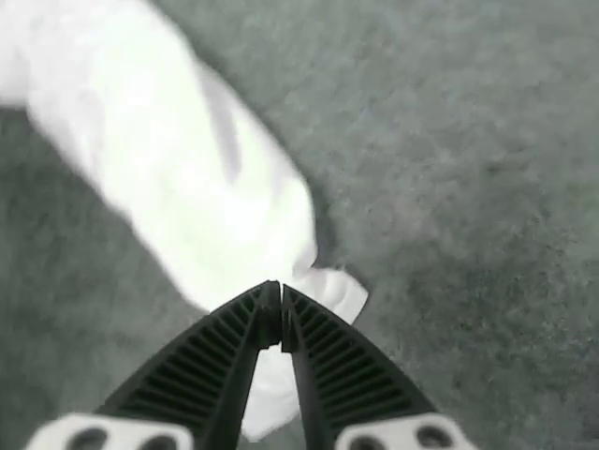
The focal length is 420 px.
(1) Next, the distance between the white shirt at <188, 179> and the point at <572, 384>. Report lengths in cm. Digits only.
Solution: 25
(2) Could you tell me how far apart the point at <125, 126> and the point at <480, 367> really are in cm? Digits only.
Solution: 24
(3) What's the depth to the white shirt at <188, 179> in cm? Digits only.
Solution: 23
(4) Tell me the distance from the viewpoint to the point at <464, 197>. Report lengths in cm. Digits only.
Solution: 26
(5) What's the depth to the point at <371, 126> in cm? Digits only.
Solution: 27
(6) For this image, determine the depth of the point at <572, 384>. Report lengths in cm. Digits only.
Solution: 24
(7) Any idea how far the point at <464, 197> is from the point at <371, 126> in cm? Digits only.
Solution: 7
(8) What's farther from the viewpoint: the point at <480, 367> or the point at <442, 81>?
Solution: point at <442, 81>
